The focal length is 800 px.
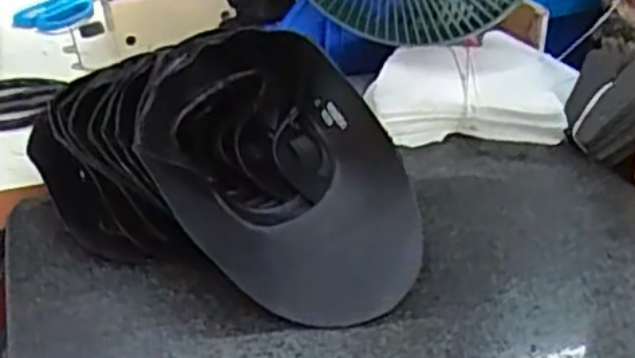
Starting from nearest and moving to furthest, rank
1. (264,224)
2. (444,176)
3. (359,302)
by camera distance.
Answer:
(359,302) → (264,224) → (444,176)

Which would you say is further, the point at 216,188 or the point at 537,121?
the point at 537,121

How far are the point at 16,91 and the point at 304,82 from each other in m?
0.408

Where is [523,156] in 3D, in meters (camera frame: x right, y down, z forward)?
(0.175, -0.020, 0.694)

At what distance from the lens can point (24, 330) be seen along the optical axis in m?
0.495

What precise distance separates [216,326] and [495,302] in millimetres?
177

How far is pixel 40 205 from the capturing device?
0.628m

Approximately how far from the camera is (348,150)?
22.11 inches

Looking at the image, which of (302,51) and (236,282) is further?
(302,51)

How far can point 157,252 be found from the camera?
55.6cm

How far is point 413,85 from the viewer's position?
71.2 centimetres

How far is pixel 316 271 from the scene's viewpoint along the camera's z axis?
514 mm

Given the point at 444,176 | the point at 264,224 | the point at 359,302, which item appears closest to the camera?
the point at 359,302

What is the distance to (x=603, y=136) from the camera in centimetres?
67.1

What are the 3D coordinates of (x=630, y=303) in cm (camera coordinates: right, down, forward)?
(19.6, 7.8, 52.0)

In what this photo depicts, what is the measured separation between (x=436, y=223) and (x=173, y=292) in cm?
19.4

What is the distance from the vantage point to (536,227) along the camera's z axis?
58.8 centimetres

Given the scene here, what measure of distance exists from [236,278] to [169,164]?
0.324 ft

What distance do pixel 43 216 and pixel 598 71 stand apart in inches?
19.07

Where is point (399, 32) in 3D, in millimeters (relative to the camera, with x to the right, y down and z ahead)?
(77, -137, 751)

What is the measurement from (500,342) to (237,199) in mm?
210

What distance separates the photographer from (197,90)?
24.17 inches

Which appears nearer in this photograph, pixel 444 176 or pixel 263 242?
pixel 263 242
